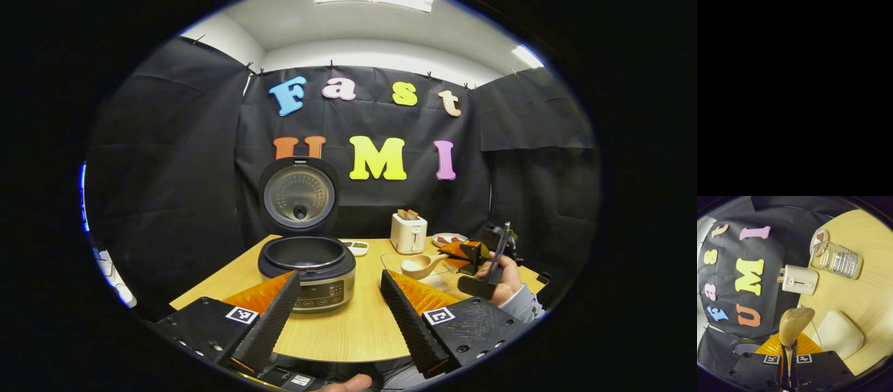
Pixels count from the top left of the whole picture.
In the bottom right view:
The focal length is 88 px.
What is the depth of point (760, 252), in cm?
66.1
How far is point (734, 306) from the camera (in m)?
0.850
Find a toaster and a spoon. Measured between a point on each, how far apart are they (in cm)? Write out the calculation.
Toaster: at (799, 279), depth ≈ 38.3 cm
Spoon: at (794, 323), depth ≈ 8.8 cm
Difference in the image plane ≈ 12.3 cm
Depth difference = 38.3 - 8.8 = 29.5 cm
Distance = √(difference in the image plane² + depth difference²) = √(12.3² + 29.5²) = 32.0 cm
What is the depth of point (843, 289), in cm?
24.0
